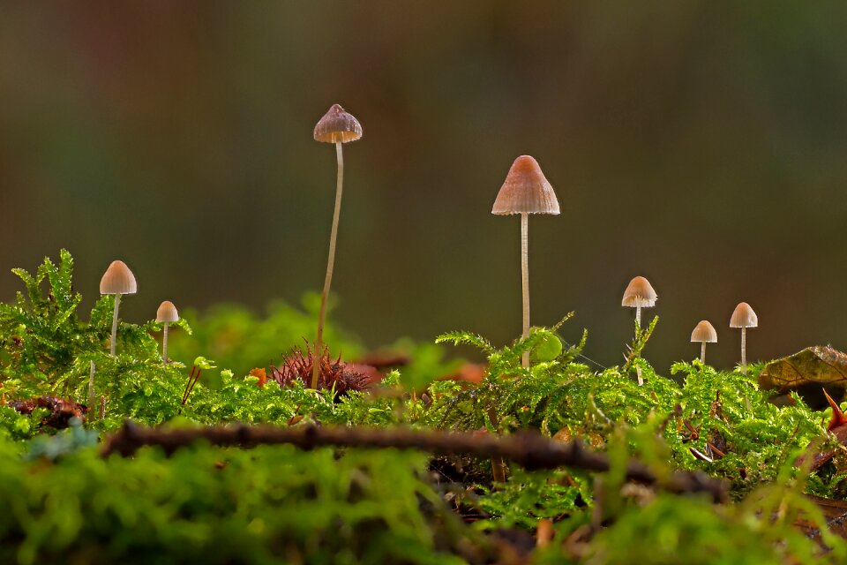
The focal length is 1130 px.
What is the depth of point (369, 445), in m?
0.112
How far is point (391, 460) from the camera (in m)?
0.112
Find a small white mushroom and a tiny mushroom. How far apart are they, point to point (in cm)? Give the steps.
Small white mushroom: at (638, 302), depth ≈ 23.0 cm
Tiny mushroom: at (338, 136), depth ≈ 23.7 cm
Difference across the image ≈ 7.1 cm
Depth difference = 23.7 − 23.0 = 0.7 cm
Total distance = √(difference across the image² + depth difference²) = √(7.1² + 0.7²) = 7.1 cm
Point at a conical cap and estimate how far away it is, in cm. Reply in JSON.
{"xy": [526, 191], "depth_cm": 19.6}
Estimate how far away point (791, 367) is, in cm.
19.7
